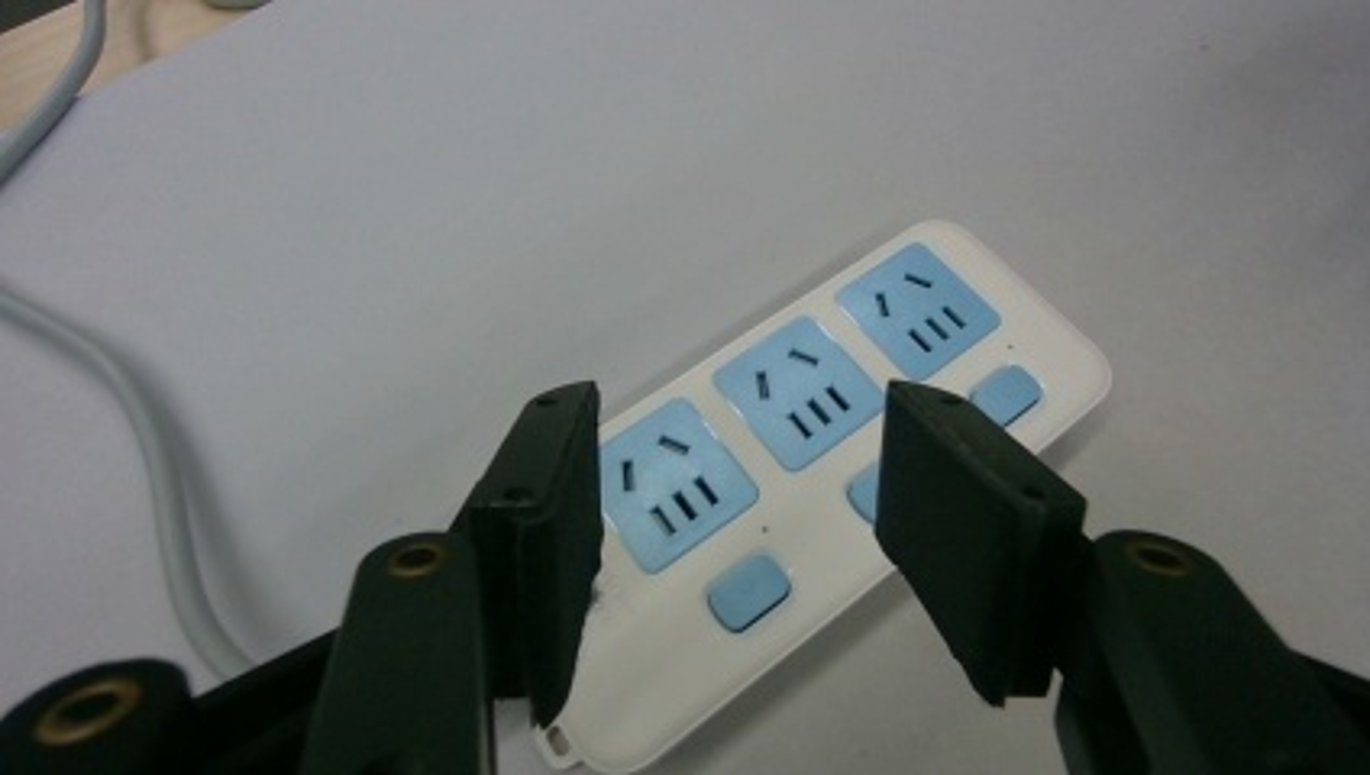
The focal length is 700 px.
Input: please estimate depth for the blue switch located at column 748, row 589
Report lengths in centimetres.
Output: 16.1
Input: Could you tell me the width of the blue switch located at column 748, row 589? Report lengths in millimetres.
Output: 13
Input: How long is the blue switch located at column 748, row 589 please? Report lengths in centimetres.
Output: 1.9
